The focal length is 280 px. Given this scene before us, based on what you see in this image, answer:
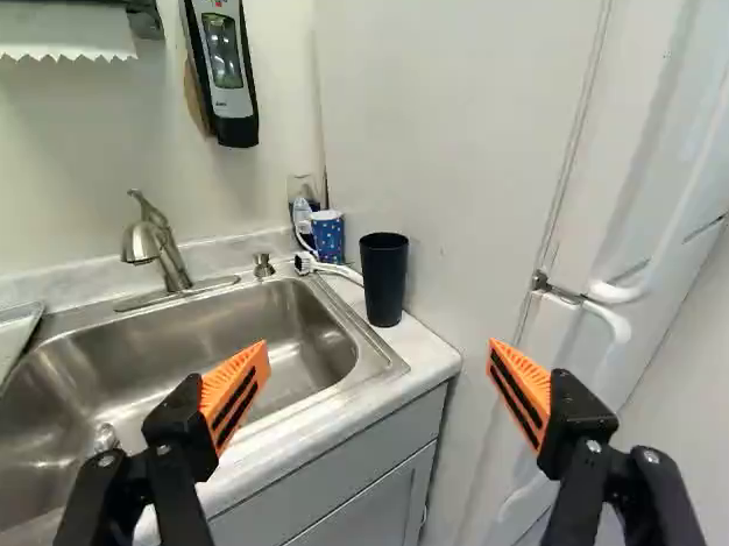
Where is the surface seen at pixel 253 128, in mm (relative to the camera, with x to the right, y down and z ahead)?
(-245, -319, 637)

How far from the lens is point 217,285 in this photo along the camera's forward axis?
688mm

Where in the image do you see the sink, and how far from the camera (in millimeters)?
(225,320), 689 millimeters

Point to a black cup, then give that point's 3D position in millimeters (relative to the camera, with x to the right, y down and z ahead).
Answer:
(386, 278), at (38, 11, 479)

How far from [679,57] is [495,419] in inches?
17.99

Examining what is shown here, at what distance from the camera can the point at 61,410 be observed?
0.54m

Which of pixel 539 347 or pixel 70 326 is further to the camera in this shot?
pixel 70 326

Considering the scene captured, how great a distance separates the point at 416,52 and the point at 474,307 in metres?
0.38

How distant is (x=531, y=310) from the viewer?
0.33 m

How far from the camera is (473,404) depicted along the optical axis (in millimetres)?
456

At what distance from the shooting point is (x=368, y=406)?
15.01 inches

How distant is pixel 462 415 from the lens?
19.05 inches

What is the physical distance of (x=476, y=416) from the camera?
453 mm

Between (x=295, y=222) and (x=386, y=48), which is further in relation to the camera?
(x=295, y=222)

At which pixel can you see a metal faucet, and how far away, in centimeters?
(168,259), 59.9 centimeters

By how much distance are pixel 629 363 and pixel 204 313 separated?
96.4cm

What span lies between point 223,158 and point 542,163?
2.298 ft

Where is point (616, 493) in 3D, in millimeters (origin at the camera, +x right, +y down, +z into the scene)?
(96, 83, 95)

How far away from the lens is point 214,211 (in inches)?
29.24

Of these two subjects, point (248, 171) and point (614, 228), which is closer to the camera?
point (614, 228)
